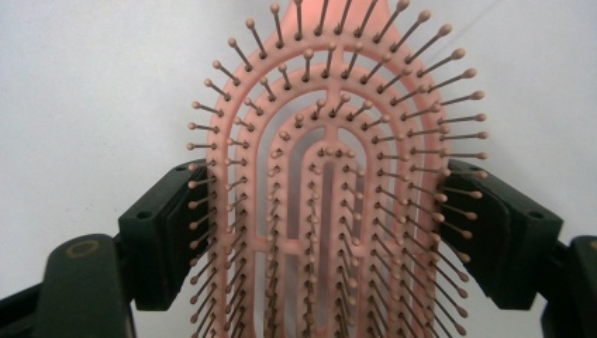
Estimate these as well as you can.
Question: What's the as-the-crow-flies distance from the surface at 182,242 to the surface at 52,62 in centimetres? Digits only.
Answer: 13.0

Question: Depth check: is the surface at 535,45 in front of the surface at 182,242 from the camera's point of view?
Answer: nope

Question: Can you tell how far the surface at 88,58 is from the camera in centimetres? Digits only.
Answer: 14.2

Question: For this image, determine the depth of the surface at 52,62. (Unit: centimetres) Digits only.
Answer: 14.3

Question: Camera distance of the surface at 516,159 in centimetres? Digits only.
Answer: 12.7

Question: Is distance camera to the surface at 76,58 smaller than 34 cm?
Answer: yep

